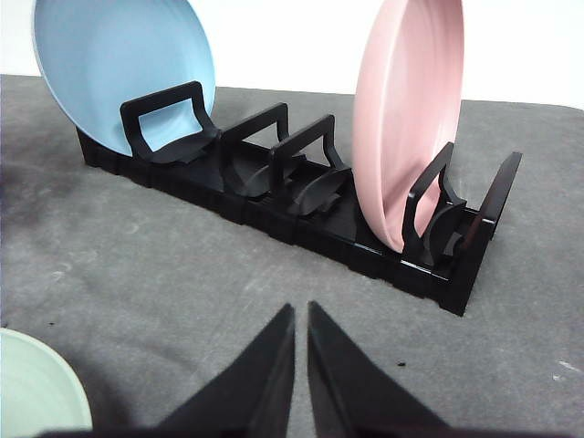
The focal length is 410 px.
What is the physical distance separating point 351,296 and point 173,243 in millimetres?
151

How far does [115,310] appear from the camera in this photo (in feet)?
0.904

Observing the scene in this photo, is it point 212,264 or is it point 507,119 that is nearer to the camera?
point 212,264

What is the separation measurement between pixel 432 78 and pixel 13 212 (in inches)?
15.17

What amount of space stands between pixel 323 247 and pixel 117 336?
15.8 cm

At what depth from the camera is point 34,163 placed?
440 millimetres

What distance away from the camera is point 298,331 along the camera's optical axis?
0.268 meters

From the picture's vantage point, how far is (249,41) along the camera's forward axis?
651mm

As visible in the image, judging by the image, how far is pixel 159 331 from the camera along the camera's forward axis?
0.263 metres

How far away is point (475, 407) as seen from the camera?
0.230m

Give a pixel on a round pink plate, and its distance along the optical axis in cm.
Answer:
(406,119), 33.6 cm

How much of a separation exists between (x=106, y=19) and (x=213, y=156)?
0.543 ft

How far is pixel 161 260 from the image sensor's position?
0.320 m

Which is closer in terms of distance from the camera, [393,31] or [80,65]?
[393,31]

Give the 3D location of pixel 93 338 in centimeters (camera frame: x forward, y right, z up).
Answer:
(25.6, -12.7, -7.5)

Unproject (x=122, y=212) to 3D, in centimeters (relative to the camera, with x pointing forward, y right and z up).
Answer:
(37.2, -15.9, 0.5)

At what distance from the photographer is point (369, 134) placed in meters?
0.243

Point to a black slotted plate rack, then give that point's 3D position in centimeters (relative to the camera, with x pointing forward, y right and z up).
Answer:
[301, 205], at (34.6, 0.1, 1.0)

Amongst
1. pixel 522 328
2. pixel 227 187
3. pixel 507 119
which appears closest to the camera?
pixel 522 328
